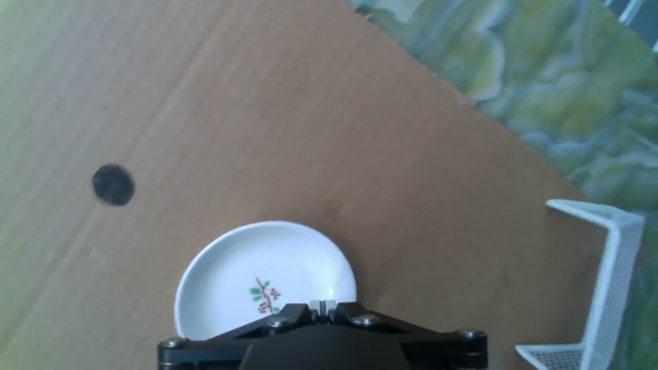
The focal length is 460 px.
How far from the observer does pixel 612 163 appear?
1.090ft

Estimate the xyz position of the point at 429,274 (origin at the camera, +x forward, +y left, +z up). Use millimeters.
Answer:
(306, -64, -62)

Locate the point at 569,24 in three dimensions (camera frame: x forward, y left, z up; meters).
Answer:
(0.301, -0.153, 0.101)

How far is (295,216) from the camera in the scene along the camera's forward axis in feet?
0.903

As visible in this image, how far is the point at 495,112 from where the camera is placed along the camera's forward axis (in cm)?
30.1

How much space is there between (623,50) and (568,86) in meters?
0.048

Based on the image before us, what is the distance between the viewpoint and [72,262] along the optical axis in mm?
251

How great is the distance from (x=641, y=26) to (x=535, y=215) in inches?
5.79

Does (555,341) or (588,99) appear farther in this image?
(555,341)

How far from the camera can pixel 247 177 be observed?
0.263 metres

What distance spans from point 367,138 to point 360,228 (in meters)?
0.056

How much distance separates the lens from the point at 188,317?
0.776 feet

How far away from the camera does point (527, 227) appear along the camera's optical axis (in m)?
0.318

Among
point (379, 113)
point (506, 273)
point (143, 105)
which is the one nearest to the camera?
point (143, 105)

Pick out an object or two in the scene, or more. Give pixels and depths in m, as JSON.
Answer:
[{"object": "goal", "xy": [607, 272], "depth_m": 0.272}]

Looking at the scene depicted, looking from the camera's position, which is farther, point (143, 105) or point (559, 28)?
point (559, 28)

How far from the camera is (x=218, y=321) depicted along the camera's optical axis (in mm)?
242
